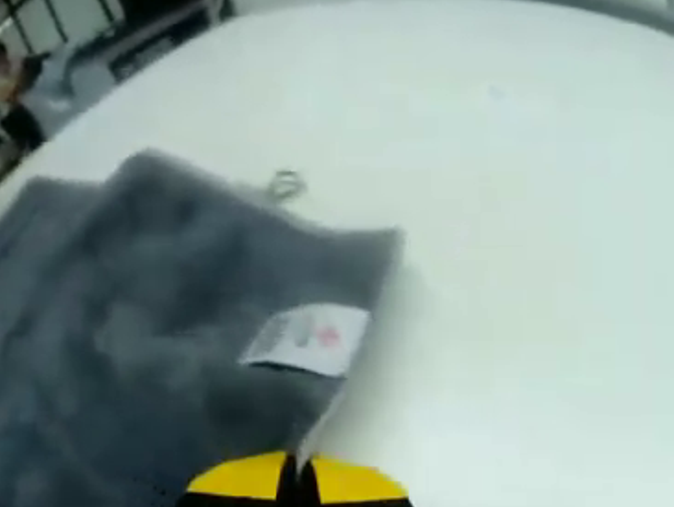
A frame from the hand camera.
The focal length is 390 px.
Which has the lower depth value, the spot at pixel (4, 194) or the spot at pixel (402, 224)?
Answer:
the spot at pixel (402, 224)
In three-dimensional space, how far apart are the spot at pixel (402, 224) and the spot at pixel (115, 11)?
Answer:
approx. 430.9 cm
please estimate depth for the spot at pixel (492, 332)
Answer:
approx. 16.4 cm
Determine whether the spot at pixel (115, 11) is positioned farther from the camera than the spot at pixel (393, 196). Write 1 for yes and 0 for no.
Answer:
1
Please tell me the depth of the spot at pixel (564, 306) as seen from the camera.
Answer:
approx. 16.6 cm
